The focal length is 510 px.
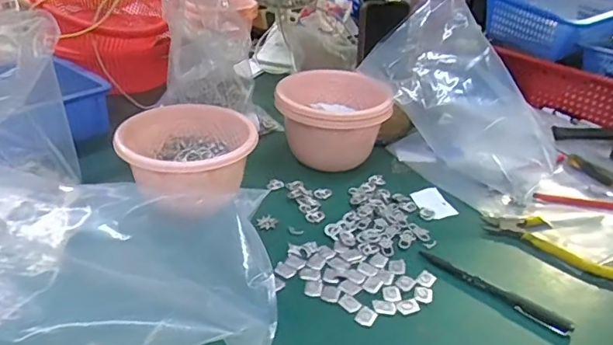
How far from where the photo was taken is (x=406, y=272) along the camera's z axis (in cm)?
50.8

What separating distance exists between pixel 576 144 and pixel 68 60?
76.3cm

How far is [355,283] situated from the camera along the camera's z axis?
489 mm

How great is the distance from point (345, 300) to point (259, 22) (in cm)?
76.9

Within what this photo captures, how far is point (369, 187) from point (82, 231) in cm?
33.7

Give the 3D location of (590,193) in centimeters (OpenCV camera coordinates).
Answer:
(38.5, 2.9, 68.3)

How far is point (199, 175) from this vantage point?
1.710 ft

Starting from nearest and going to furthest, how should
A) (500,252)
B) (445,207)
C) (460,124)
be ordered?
(500,252) → (445,207) → (460,124)

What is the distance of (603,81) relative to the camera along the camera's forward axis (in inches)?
31.14

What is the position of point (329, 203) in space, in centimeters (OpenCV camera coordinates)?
(2.8, 3.8, 60.8)

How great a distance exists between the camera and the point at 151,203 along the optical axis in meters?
0.501

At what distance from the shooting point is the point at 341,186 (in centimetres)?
64.5

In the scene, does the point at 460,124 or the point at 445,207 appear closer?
the point at 445,207

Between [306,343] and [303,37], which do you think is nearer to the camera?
[306,343]

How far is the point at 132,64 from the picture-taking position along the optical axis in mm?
839

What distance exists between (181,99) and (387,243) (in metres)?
0.344

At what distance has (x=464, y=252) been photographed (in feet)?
1.768

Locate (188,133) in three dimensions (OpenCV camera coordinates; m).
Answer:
(-0.147, -0.049, 0.627)

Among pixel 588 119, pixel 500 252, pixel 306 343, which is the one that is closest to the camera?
pixel 306 343

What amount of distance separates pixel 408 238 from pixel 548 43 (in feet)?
1.580

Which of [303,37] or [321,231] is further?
[303,37]

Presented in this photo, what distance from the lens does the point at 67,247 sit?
1.516 feet

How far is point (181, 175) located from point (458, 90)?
35.9cm
